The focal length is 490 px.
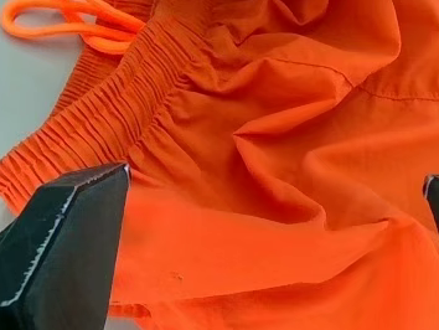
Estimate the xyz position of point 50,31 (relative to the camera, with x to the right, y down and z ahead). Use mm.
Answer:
(-69, -54, 201)

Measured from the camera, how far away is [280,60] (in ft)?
0.624

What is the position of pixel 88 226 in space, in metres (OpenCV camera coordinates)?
(-0.020, 0.010, 0.079)

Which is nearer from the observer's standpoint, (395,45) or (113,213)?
(113,213)

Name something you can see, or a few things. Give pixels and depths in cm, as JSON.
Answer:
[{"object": "gathered waistband", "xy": [155, 54], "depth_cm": 19.2}]

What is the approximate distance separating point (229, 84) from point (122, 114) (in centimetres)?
4.3

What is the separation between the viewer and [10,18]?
20.1 centimetres

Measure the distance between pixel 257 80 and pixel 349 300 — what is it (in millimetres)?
88

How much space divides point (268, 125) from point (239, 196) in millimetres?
29

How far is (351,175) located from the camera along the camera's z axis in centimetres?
18.7

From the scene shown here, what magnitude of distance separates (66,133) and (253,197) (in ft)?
0.218

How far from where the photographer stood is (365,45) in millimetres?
201

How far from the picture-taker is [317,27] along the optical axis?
207mm

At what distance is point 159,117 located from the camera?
0.579 feet

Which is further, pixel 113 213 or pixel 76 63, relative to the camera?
pixel 76 63

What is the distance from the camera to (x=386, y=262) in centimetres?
17.0

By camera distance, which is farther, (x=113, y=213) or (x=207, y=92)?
(x=207, y=92)

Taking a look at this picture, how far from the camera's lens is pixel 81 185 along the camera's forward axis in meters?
0.080
